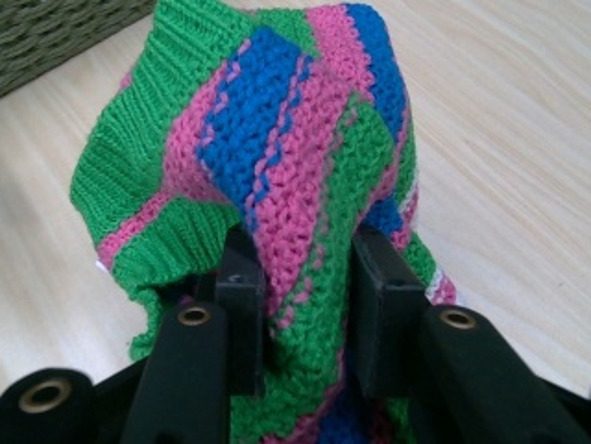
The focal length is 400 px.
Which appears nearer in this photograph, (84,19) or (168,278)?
(168,278)

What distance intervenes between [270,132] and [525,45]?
31.0 cm

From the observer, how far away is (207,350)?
6.0 centimetres

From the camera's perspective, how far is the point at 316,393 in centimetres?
8.0

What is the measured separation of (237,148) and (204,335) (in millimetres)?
38

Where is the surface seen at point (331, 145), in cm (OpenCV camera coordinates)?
(0.7, -1.6, 8.4)

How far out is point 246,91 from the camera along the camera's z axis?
0.083m

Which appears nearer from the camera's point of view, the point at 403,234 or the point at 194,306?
the point at 194,306

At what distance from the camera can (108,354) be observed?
0.225 meters

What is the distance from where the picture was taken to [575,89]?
297mm

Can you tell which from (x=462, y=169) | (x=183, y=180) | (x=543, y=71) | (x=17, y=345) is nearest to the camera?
(x=183, y=180)

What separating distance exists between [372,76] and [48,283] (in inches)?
9.26

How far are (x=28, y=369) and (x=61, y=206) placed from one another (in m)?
0.104

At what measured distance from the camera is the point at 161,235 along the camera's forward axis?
0.118 m

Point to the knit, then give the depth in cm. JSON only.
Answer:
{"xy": [287, 158], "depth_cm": 8.1}

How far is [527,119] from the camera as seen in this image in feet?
0.941

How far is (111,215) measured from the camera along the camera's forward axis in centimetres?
12.8

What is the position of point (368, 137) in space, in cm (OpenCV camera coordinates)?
(1.5, -1.8, 8.8)
